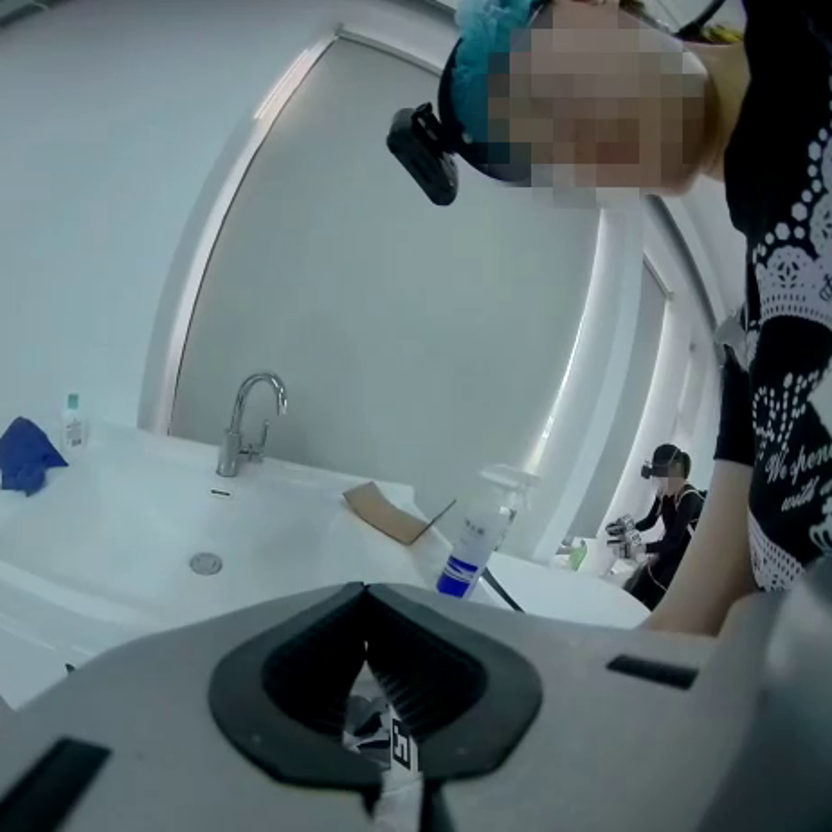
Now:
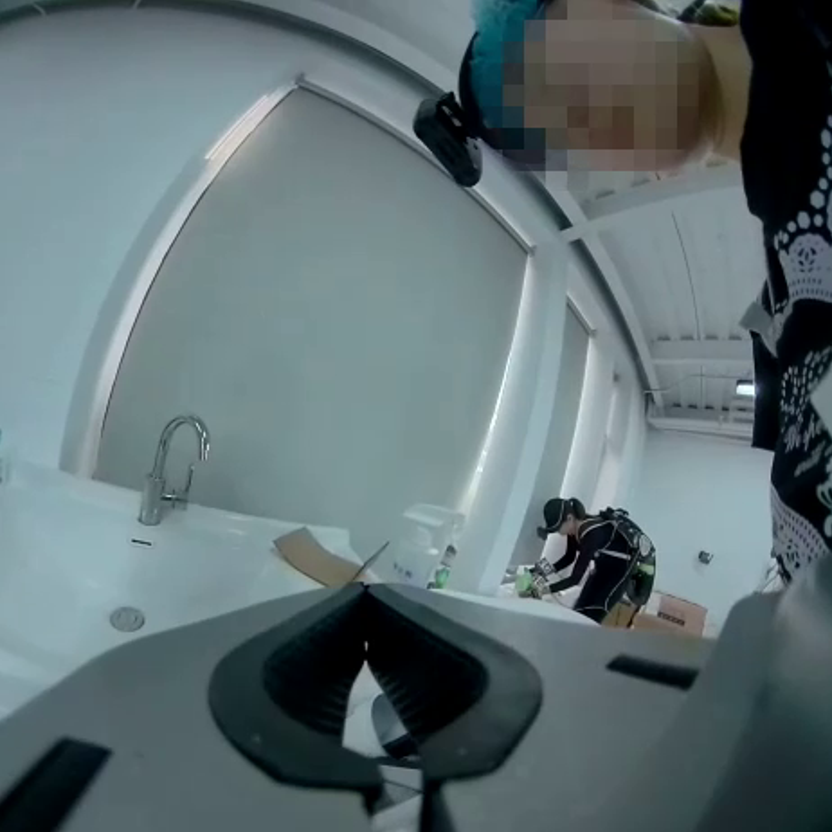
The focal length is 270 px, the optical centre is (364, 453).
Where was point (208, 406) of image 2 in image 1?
[277, 363]
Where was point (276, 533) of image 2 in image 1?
[345, 487]
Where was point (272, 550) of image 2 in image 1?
[342, 502]
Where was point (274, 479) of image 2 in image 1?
[342, 435]
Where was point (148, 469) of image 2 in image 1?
[226, 424]
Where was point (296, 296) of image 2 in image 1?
[361, 250]
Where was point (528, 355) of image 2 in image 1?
[603, 314]
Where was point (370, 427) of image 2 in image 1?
[437, 385]
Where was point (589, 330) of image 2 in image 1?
[666, 292]
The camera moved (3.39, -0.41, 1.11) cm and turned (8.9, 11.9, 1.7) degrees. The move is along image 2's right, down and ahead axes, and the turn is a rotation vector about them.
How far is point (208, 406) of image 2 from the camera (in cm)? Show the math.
Same point in image 1: (277, 363)
Lens distortion: too large to triangulate
Estimated depth: about 75.2 cm
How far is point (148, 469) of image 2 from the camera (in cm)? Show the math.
Same point in image 1: (226, 424)
Lens distortion: too large to triangulate
Estimated depth: about 68.6 cm
